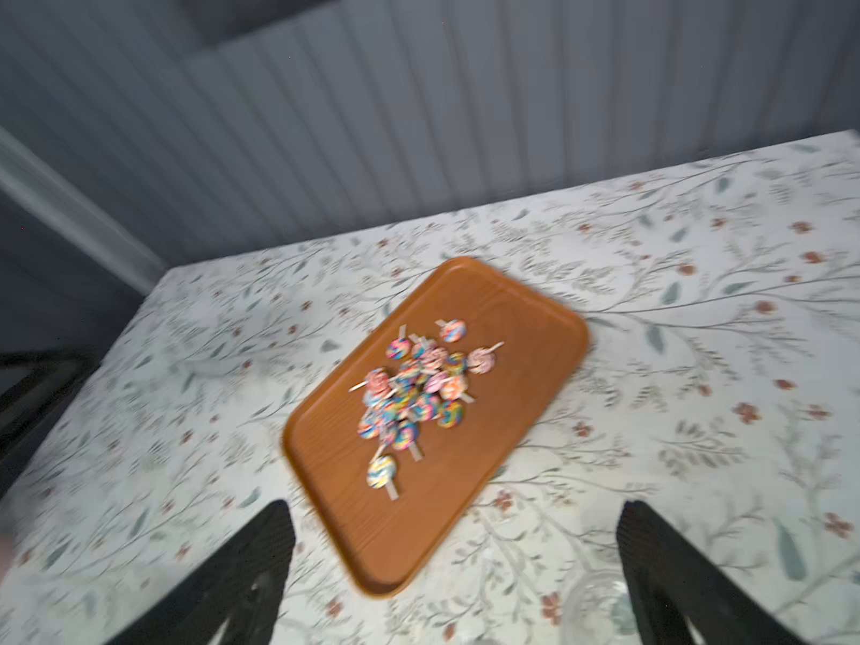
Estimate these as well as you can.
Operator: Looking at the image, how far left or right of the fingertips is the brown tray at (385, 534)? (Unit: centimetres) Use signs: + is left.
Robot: 6.8
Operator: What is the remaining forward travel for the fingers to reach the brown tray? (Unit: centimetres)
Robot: 14.3
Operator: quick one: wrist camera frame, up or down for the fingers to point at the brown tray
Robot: down
